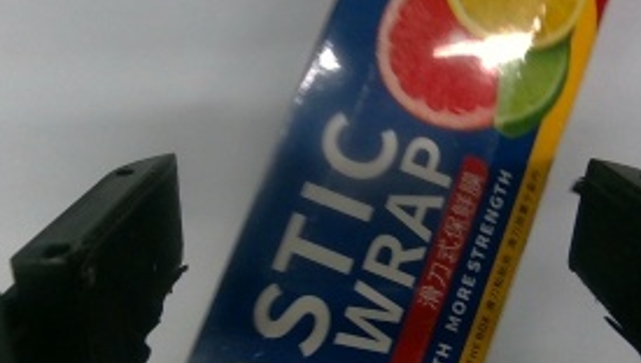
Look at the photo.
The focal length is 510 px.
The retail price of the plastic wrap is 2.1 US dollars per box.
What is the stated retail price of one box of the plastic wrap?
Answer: The stated retail price is 2.1 US dollars per box.
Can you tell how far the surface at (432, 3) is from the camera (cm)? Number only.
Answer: 10.0
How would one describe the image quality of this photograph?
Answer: The image is somewhat soft and grainy, with bright glare on the glossy packaging.
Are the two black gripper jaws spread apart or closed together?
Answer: Spread apart
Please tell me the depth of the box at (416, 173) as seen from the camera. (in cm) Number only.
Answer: 9.7
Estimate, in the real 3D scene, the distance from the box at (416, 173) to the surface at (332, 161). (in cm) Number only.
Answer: 1.6
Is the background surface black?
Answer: No, it is not.
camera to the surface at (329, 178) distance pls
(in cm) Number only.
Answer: 9.7
